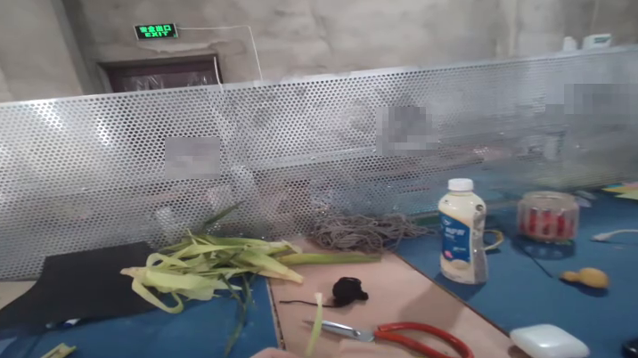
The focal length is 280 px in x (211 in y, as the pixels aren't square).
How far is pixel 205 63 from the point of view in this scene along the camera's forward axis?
2.323 m

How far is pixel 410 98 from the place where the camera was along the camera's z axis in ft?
2.300

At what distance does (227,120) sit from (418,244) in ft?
1.750

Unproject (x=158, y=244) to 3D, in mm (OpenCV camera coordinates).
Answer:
(-379, 207, 614)

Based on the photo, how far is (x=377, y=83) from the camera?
65.8cm

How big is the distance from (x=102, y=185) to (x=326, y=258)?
52.3cm

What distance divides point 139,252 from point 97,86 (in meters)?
2.452

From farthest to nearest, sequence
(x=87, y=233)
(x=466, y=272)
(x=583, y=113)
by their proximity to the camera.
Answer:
(x=583, y=113)
(x=87, y=233)
(x=466, y=272)

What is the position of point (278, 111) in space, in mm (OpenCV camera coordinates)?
(-90, -196, 607)

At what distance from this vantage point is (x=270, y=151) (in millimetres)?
629

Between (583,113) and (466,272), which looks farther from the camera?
(583,113)

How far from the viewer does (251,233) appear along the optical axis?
2.209ft

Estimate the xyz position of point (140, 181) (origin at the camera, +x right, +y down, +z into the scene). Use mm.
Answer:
(-396, 6, 572)

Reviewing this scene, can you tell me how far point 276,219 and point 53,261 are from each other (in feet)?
1.744

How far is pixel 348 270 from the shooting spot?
55.0cm

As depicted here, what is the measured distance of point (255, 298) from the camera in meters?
0.462

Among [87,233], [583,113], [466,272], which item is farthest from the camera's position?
[583,113]

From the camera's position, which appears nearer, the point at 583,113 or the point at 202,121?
the point at 202,121

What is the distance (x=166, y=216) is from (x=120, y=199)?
0.364ft

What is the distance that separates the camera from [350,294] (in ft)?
1.476

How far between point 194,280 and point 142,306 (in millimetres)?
105

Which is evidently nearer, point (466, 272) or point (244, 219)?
point (466, 272)

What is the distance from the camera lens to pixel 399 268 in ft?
1.785
